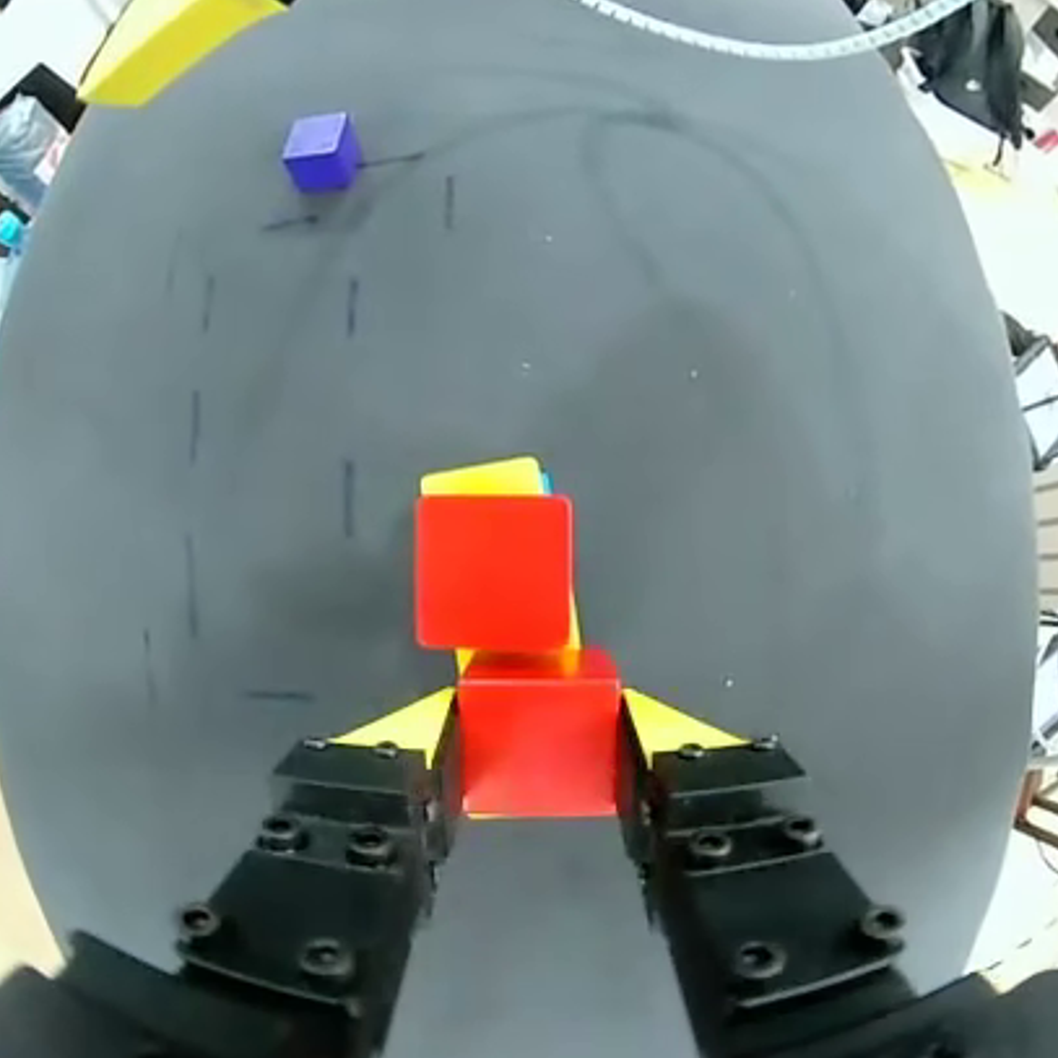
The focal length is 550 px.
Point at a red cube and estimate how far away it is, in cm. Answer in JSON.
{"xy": [492, 554], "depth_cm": 10.4}
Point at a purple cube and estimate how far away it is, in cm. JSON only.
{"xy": [323, 154], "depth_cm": 21.9}
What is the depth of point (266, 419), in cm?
22.9
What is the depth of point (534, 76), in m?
0.261
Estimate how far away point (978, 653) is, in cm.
21.8
